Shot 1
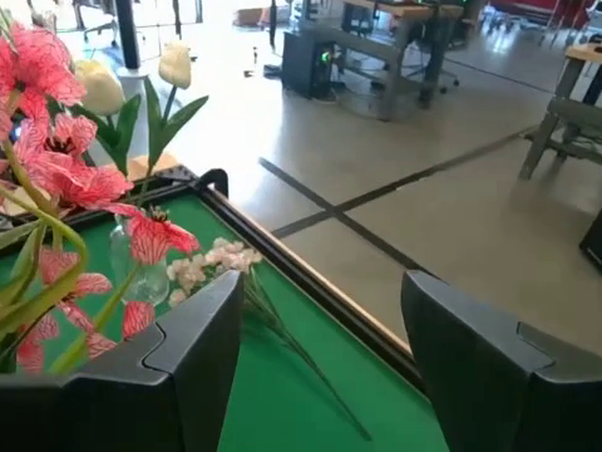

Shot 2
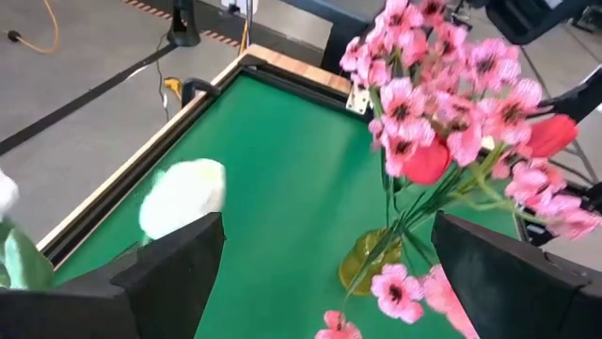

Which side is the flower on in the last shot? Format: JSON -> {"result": "right"}
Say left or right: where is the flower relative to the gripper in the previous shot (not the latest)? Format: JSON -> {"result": "left"}
